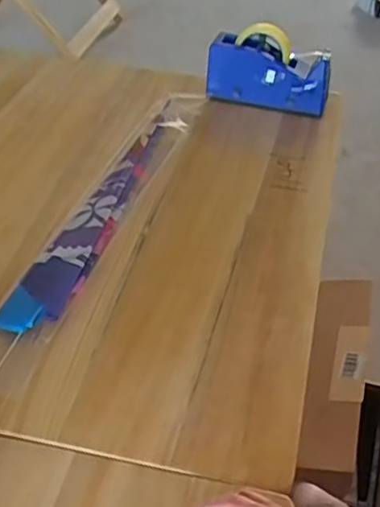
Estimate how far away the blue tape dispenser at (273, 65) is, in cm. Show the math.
Opposite edges: (207, 54), (330, 77)
Real size ≈ 20.5 cm
Size in pixels = √((330 − 207)² + (77 − 54)²) = 125 px
Focal length ≈ 640 px
Distance from the camera = focal length × real size ÷ size in pixels = 640 × 20.5 ÷ 125 = 105.0 cm
